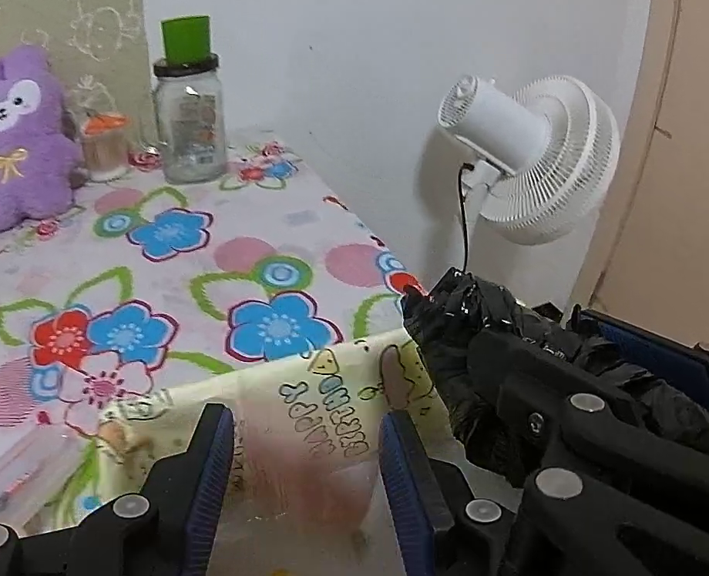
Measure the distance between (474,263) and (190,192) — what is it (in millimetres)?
744

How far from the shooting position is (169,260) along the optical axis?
38.8 cm

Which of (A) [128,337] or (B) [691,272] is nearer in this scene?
(A) [128,337]

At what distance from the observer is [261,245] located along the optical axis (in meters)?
0.414

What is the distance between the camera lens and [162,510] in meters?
0.074

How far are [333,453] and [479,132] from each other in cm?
54.6

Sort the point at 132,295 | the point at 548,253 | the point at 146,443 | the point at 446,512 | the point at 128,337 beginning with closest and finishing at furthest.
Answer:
the point at 446,512 → the point at 146,443 → the point at 128,337 → the point at 132,295 → the point at 548,253

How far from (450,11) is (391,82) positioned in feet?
0.538

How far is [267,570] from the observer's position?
0.191m

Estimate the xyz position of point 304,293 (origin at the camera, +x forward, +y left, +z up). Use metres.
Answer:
(0.366, 0.038, -0.004)

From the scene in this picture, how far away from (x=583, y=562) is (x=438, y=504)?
3.6cm

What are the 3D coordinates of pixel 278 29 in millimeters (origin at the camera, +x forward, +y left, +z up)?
(576, 96, 355)

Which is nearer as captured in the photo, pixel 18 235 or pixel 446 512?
pixel 446 512

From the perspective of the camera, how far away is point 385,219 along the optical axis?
867 mm

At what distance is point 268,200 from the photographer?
1.575 ft

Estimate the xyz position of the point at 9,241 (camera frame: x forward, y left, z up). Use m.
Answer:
(0.399, 0.358, 0.051)

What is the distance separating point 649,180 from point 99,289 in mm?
1139

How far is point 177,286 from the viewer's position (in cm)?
36.2

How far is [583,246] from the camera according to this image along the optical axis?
4.026 feet

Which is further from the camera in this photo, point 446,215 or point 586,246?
point 586,246

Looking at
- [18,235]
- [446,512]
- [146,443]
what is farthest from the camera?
[18,235]

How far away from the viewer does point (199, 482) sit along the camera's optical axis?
0.084 meters

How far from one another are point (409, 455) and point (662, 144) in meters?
1.133
